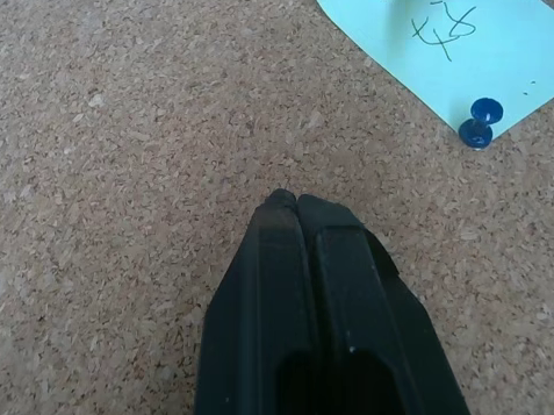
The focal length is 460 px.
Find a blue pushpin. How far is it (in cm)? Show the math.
Position in the image: (487, 111)
Opposite edges: (469, 146), (494, 100)
Size in pixels = √((494 − 469)² + (146 − 100)²) = 52 px
Real size ≈ 1.3 cm
Depth = focal length × real size ÷ size in pixels = 460 × 1.3 ÷ 52 = 11.5 cm
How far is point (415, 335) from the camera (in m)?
0.062
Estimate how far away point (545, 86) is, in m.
0.120
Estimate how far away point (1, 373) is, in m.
0.096
